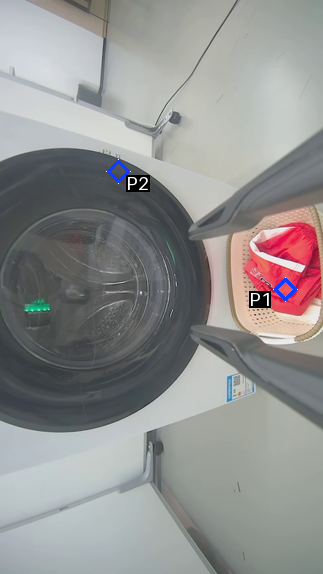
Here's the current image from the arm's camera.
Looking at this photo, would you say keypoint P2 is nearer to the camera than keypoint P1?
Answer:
yes
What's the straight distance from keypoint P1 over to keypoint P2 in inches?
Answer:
roughly 15 inches
